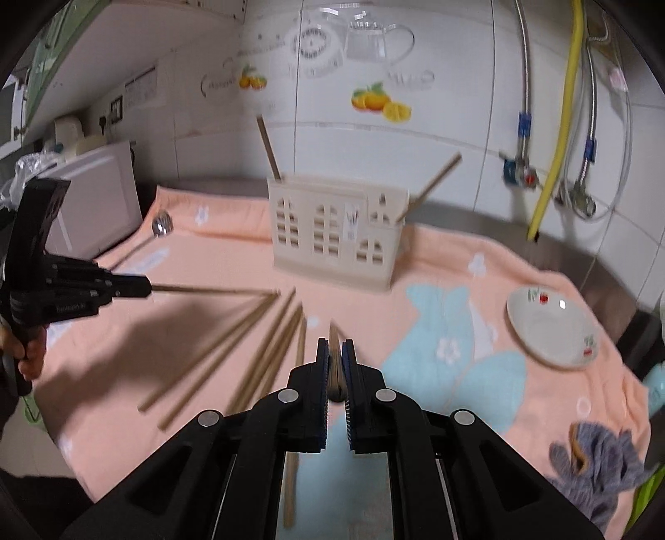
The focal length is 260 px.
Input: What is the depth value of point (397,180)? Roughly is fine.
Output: 40 cm
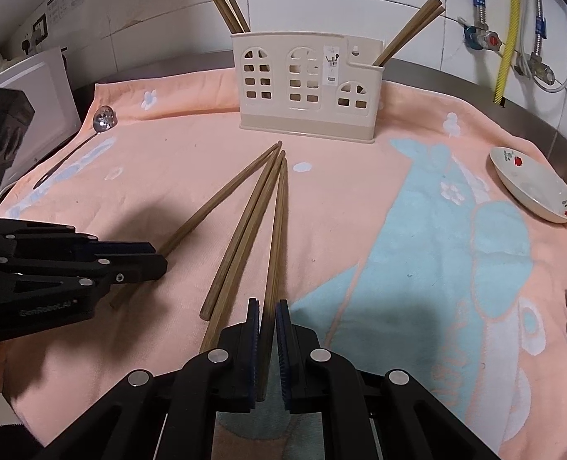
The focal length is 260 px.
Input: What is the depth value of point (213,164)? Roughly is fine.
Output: 27 cm
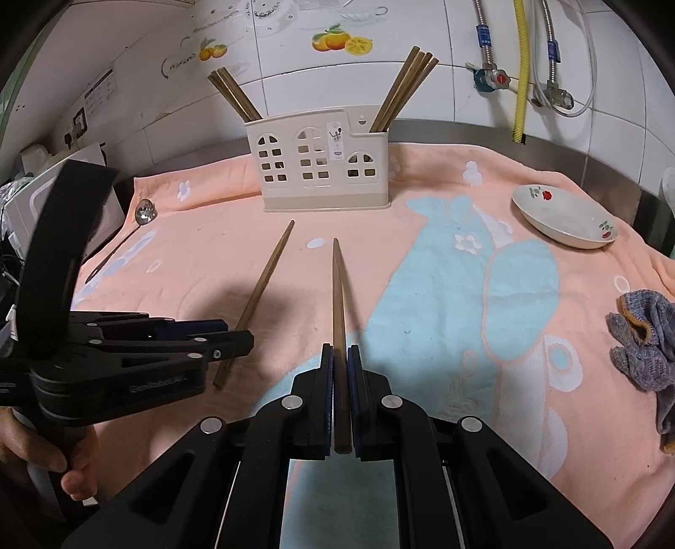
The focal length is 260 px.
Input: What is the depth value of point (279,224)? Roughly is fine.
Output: 34 cm
